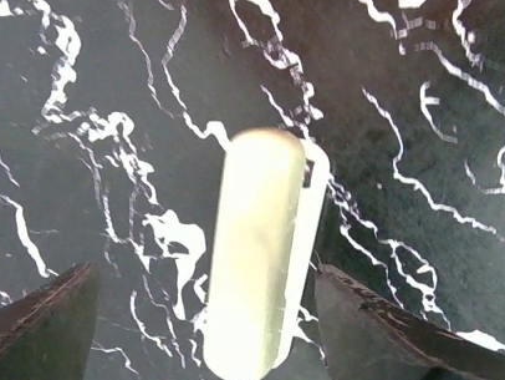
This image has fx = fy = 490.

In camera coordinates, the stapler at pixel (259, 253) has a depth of 18.6 centimetres.
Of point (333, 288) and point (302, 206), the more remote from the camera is point (302, 206).
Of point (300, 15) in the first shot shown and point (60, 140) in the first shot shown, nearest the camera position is point (300, 15) in the first shot shown.
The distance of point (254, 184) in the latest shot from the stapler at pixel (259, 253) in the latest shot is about 2.6 centimetres.
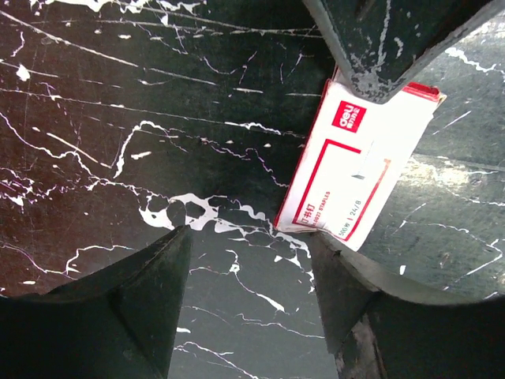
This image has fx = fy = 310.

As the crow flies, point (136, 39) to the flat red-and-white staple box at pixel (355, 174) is 10.6 centimetres.
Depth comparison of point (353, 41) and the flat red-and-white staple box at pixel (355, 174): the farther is the flat red-and-white staple box at pixel (355, 174).
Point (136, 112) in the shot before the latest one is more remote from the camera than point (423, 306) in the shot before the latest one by 6.6 centimetres.
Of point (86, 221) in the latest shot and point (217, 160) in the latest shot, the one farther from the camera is point (86, 221) in the latest shot.
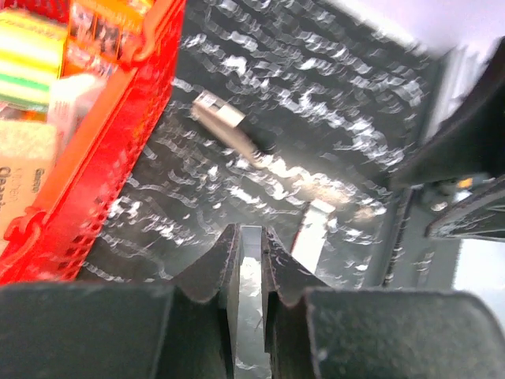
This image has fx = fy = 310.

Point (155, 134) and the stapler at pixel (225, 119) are 11.2 centimetres apart.
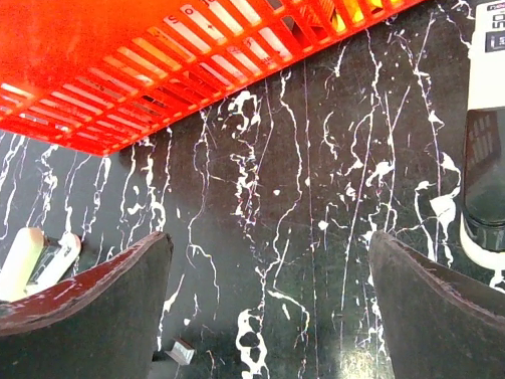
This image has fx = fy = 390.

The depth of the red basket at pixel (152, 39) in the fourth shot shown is 27.5 centimetres.
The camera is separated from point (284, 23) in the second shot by 11.5 centimetres.
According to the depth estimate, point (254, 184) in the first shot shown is 18.2 centimetres from the camera.
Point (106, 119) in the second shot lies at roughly 14.5 centimetres from the camera.
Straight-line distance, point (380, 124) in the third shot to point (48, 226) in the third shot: 54.3 centimetres.
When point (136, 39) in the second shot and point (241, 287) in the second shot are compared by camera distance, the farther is point (241, 287) in the second shot.
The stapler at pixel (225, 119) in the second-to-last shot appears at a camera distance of 45.6 centimetres.
